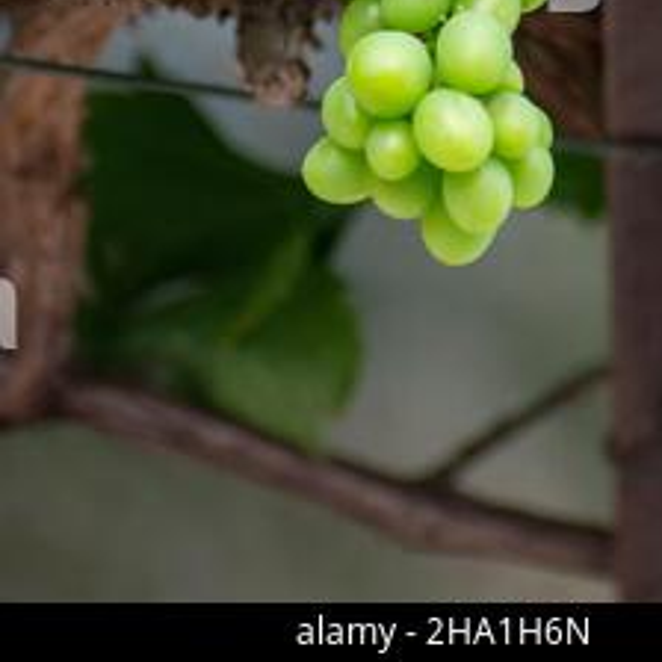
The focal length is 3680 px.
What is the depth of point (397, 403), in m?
1.373
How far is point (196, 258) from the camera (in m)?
1.229
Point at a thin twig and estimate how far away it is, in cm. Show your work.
Position in the image: (518, 424)
Edges: (427, 480), (607, 364)
Apparent size = sqrt((607 - 427)**2 + (480 - 364)**2) = 214 px
Real size ~ 6.8 cm
Distance = focal length * real size / apparent size = 3680 * 6.8 / 214 = 116.9 cm
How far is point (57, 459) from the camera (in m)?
1.301
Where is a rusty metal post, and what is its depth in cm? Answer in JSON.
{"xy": [651, 113], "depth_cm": 103.0}
